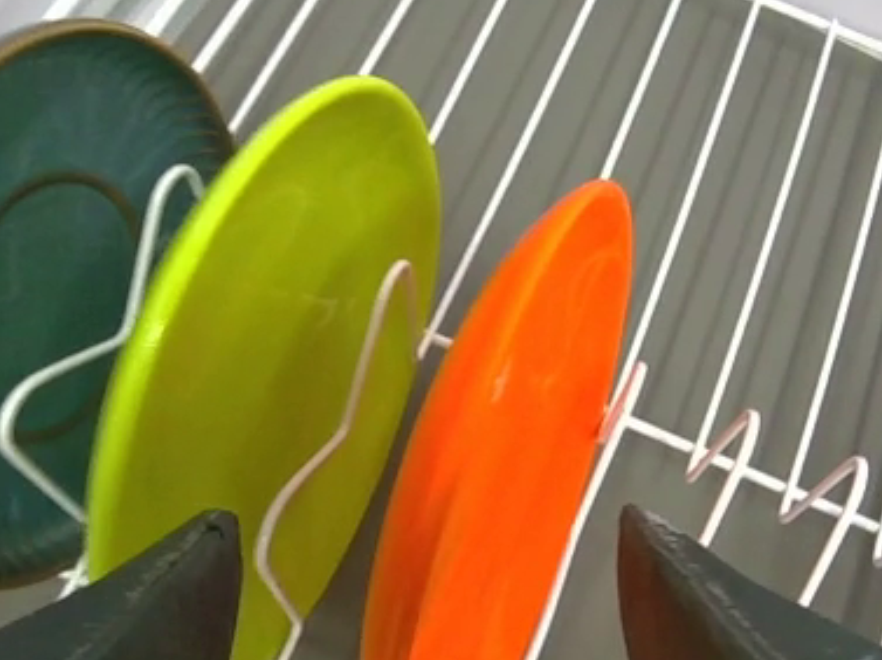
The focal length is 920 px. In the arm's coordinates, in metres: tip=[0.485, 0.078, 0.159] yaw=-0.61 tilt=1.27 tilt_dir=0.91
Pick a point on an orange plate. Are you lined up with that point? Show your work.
Orange plate: at (492, 476)
Spot straight below the gripper: (422, 535)
Gap right in the image ≈ 0.015 m
Gap up in the image ≈ 0.017 m
Image right, in the arm's axes = (cos(yaw), sin(yaw)) = (cos(-0.61), sin(-0.61)) = (0.820, -0.573)
Image up, in the arm's axes = (-sin(yaw), cos(yaw)) = (0.573, 0.820)
Move = gap right × image right + gap up × image up = 0.015 × (0.820, -0.573) + 0.017 × (0.573, 0.820) = (0.022, 0.005) m
New position = tip + move = (0.485, 0.078) + (0.022, 0.005) = (0.507, 0.083) m
Length of the move = √(0.022² + 0.005²) = 0.023 m
Lined up (within 0.02 m)? 0.023 ≥ 0.02, so no
